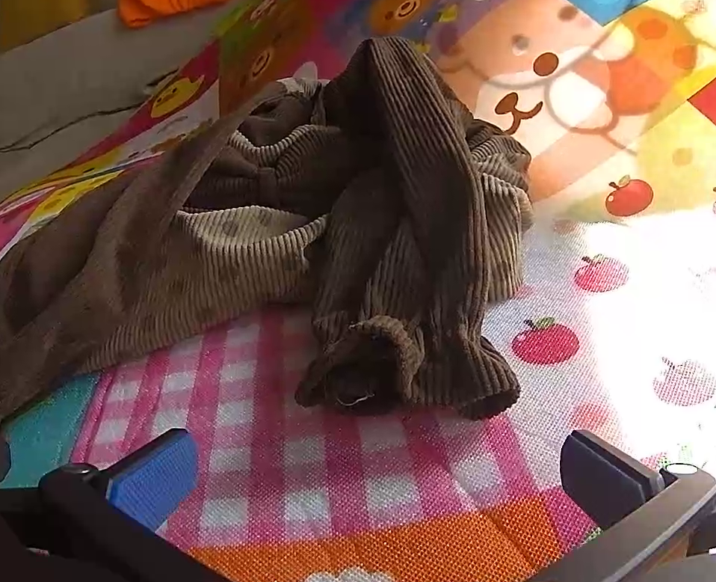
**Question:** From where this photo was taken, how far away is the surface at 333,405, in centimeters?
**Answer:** 22.7

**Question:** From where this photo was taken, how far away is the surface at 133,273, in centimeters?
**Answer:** 27.4

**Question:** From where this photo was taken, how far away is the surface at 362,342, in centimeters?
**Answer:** 19.9

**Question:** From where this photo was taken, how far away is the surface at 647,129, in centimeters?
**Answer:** 30.5

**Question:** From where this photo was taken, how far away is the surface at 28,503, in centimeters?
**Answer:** 7.9

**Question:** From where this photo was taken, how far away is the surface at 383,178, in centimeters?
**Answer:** 29.5

